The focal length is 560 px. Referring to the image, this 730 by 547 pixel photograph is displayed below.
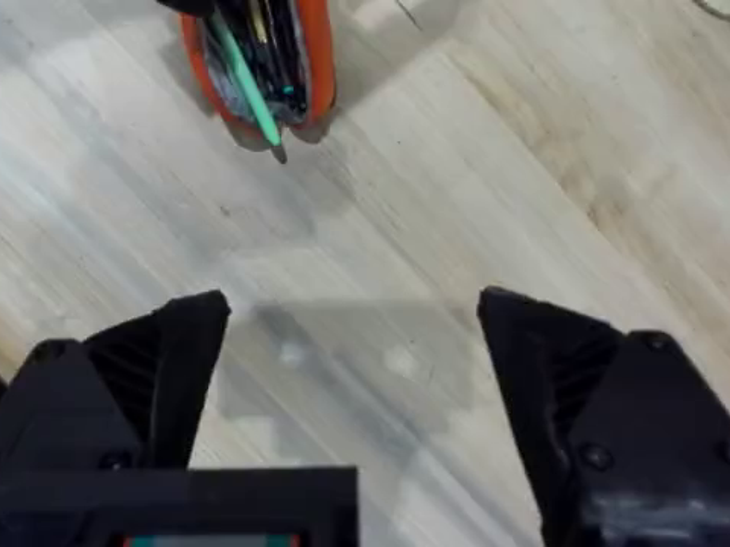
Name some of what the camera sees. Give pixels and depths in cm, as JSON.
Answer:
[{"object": "pouch", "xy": [260, 61], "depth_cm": 38.0}]

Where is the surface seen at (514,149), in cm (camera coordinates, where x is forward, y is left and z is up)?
(44.8, -12.0, 10.0)

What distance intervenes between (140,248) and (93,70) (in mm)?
134

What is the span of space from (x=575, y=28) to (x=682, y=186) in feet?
0.520

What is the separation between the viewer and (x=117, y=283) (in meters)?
0.402

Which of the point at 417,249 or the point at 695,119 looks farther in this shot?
the point at 695,119

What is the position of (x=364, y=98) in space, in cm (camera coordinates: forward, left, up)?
(42.9, 0.1, 13.6)

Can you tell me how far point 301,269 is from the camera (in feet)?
1.388

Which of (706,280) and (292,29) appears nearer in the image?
(292,29)

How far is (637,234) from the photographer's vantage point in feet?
1.527

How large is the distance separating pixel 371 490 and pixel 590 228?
0.273 meters

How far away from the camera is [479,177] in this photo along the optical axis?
44.4 cm

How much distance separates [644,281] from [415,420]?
221 mm

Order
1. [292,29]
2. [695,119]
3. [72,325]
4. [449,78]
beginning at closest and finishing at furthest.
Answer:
[292,29]
[72,325]
[449,78]
[695,119]

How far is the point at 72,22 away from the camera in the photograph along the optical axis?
1.296ft

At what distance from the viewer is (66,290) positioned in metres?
0.397

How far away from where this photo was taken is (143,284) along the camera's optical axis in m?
0.405

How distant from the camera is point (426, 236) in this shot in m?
0.438
